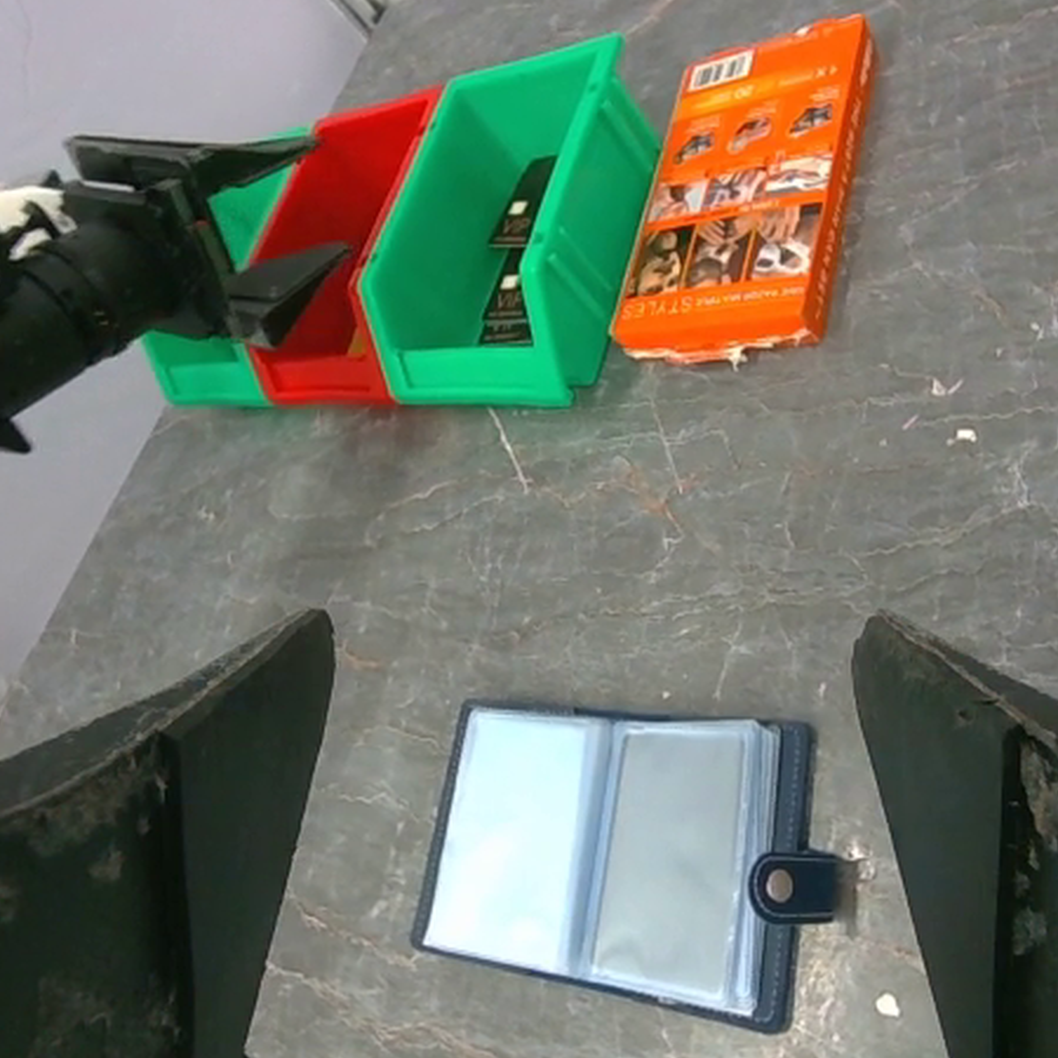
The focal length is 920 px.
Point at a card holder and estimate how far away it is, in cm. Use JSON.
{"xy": [603, 838], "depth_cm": 35.4}
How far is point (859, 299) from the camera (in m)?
0.406
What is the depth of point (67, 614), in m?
0.661
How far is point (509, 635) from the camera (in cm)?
43.4
